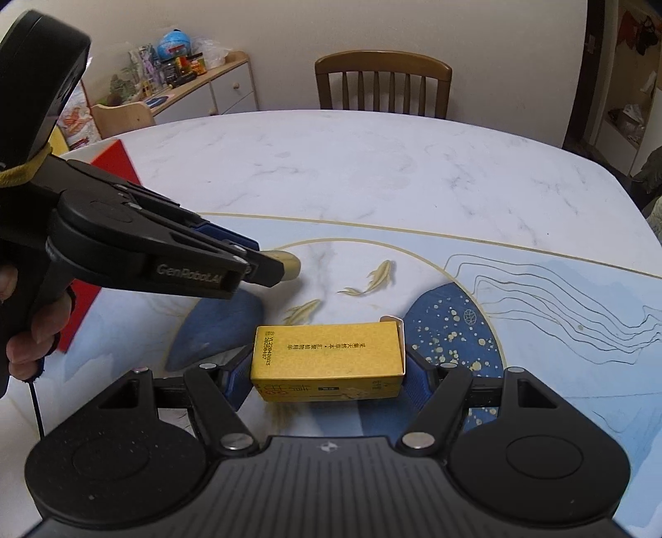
the wooden chair at pixel (383, 62) distance from the yellow box at pixel (327, 360) - 100.9 cm.
z offset the wooden chair at pixel (383, 62) from the yellow box at pixel (327, 360) - 68.7 cm.
the point at (128, 98) range from camera - 68.6 cm.
nearer item, the point at (562, 122) vs the red box at pixel (120, 166) - The red box at pixel (120, 166).
direct distance the red box at pixel (120, 166)–the point at (128, 98) - 71.5 cm.
viewer distance to the point at (310, 108) - 109.4 cm.
measured depth of the point at (426, 213) - 28.9 cm.
the point at (236, 145) range from camera - 42.6 cm.
